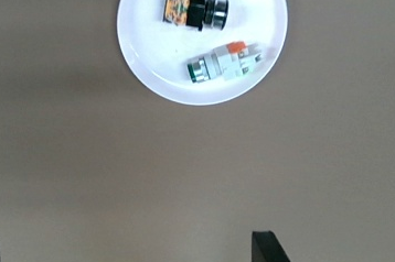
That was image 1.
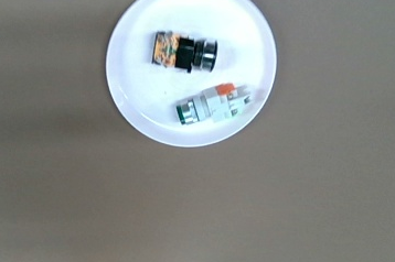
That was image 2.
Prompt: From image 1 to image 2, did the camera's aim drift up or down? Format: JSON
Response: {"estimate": "up"}

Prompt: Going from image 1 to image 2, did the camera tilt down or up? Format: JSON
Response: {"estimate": "up"}

